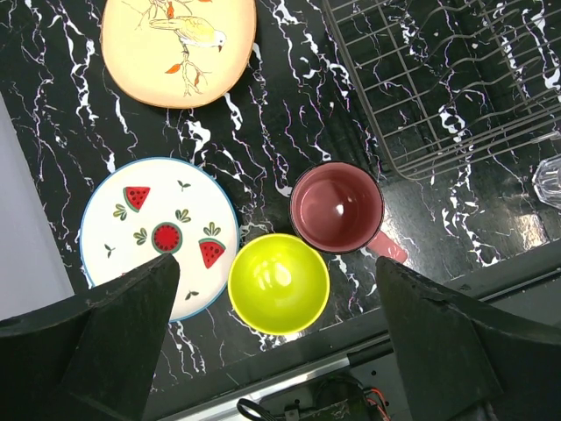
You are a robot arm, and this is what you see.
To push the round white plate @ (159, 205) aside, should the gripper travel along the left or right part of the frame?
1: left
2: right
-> 1
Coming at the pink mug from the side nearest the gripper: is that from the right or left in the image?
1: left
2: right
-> 1
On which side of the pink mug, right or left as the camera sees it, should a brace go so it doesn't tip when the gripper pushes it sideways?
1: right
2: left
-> 1
